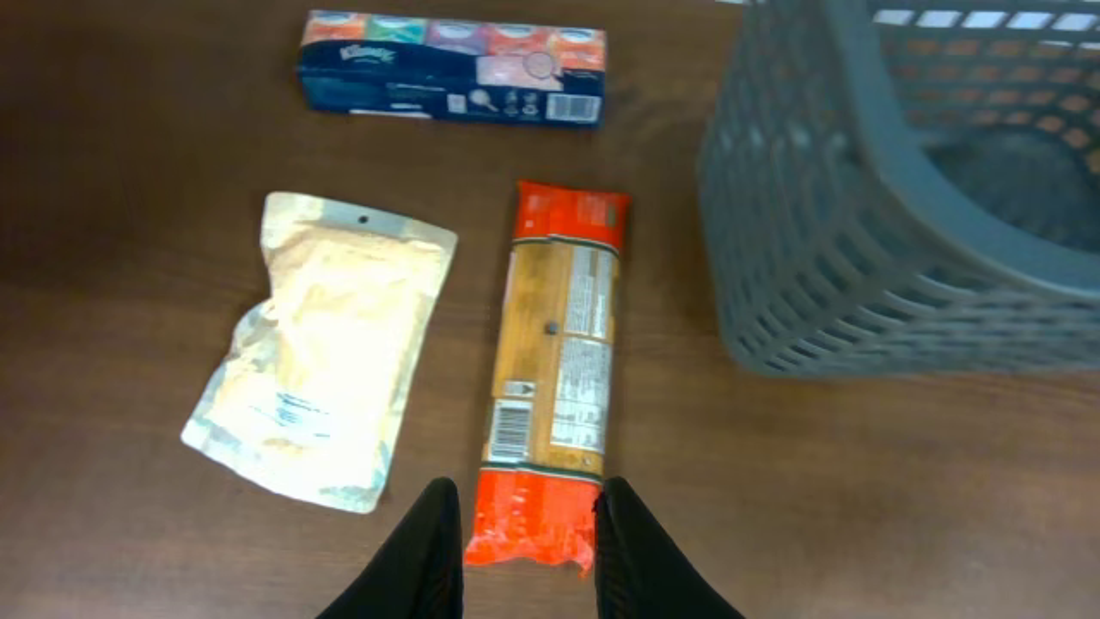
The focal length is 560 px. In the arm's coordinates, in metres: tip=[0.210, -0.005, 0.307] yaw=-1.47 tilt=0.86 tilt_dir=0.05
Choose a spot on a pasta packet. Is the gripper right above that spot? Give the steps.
Pasta packet: pixel (554, 372)
Spot straight below the gripper: (518, 535)
Offset right in the picture ≈ 0.022 m
Offset up in the picture ≈ 0.111 m
Picture right, in the arm's axes = (cos(yaw), sin(yaw)) = (cos(-1.47), sin(-1.47)) = (0.101, -0.995)
Picture up, in the arm's axes = (-sin(yaw), cos(yaw)) = (0.995, 0.101)
Move = offset right × picture right + offset up × picture up = 0.022 × (0.101, -0.995) + 0.111 × (0.995, 0.101) = (0.113, -0.011) m
Goal = tip + move = (0.210, -0.005) + (0.113, -0.011) = (0.323, -0.016) m
Length of the move = √(0.113² + (-0.011)²) = 0.114 m
Lined up (within 0.02 m)? 0.114 ≥ 0.02, so no
